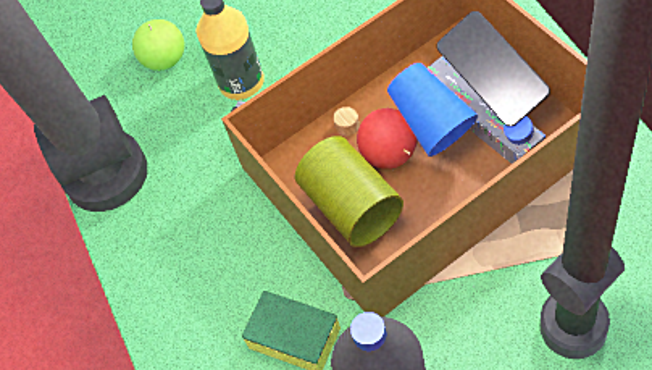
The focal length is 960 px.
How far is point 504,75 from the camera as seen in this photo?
1230mm

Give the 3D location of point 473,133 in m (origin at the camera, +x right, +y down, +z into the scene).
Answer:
(0.201, -0.070, 1.298)

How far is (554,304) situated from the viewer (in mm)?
1123

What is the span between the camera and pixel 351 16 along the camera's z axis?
4.723 ft

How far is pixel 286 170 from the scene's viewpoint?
131.3cm

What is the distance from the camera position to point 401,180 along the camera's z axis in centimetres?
127.8

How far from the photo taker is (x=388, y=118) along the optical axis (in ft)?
4.047

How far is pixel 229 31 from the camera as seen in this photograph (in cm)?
128.0

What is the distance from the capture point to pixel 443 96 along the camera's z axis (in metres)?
1.197

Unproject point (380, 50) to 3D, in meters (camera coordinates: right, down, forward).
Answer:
(0.076, -0.187, 1.331)

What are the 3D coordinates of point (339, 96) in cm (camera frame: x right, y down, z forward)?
(2.0, -12.5, 134.6)

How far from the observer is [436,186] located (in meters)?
1.264

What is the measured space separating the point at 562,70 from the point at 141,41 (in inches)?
23.54
